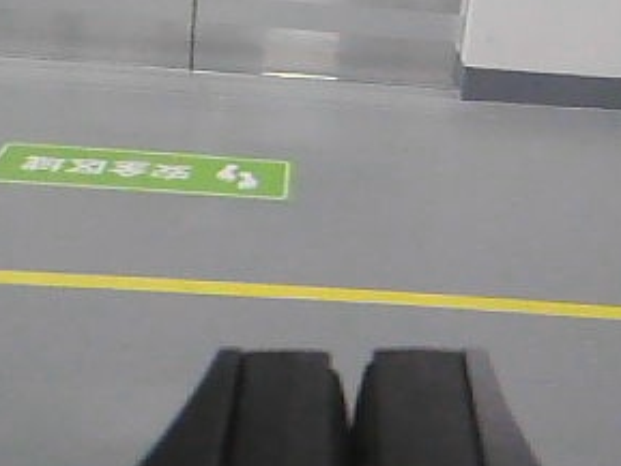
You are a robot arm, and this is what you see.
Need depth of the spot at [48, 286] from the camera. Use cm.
208.7 centimeters
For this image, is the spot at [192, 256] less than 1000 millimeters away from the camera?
no
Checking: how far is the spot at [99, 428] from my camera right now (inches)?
66.6 inches
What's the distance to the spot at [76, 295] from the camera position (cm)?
206.7 centimeters
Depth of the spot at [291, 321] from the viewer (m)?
2.025 meters
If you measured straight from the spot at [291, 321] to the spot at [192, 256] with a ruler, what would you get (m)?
0.329 meters
